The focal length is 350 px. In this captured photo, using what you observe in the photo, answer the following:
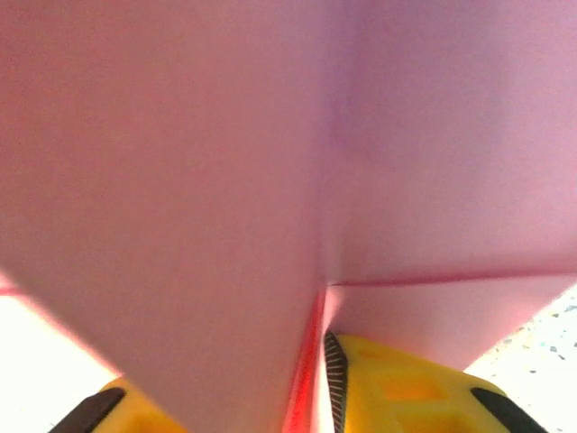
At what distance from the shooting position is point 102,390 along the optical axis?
6.4 centimetres

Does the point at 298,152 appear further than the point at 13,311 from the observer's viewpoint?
No

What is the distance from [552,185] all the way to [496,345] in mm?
42

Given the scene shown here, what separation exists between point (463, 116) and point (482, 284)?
0.039 m

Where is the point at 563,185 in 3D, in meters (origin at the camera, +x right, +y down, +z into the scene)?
(0.055, -0.007, 0.070)

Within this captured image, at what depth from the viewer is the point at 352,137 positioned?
0.073m

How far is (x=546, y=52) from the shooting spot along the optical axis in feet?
0.203

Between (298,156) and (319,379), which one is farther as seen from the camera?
(319,379)

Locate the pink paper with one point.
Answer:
(225, 180)

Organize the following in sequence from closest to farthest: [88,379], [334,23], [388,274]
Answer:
[334,23]
[388,274]
[88,379]

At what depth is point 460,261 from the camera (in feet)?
0.262

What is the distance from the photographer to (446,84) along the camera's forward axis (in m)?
0.066

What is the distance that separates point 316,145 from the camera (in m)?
0.074

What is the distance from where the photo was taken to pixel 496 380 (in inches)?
3.64

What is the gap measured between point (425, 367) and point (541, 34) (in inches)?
2.53

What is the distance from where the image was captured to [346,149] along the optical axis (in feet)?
0.244

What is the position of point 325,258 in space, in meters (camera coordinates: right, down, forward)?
(0.009, 0.009, 0.085)
